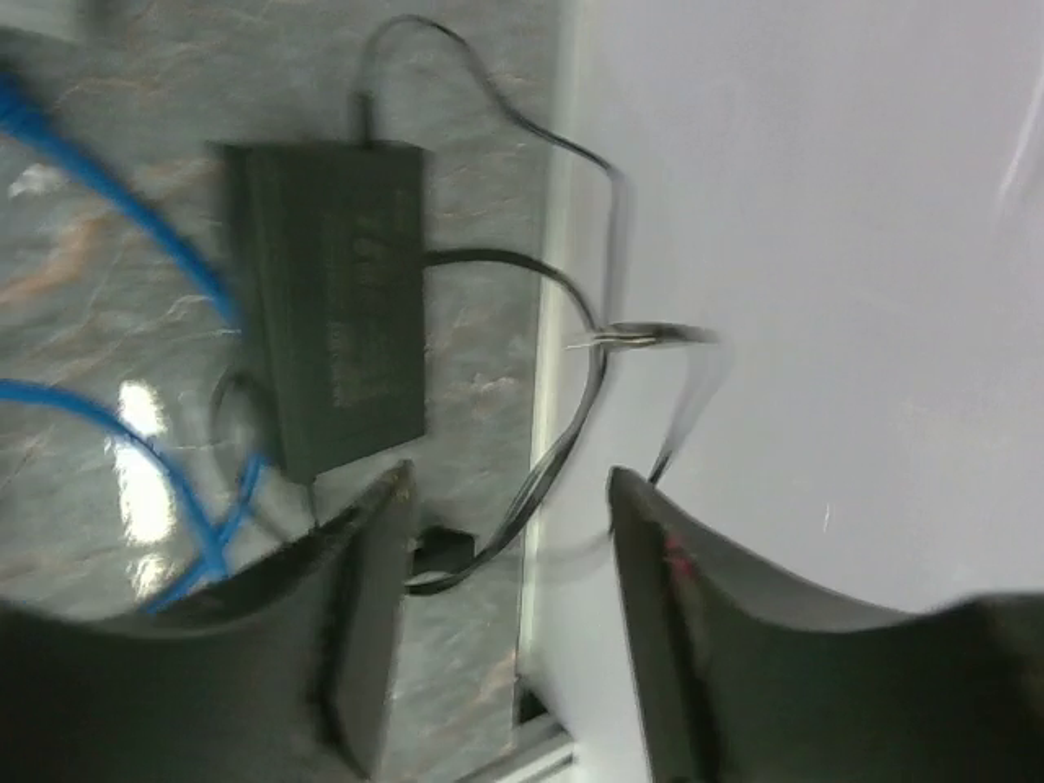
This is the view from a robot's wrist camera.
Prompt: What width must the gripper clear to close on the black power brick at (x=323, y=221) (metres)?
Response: Probably around 0.066 m.

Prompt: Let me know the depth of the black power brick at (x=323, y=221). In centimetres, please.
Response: Depth: 22.2 cm.

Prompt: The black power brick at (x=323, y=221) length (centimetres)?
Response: It measures roughly 11.9 cm.

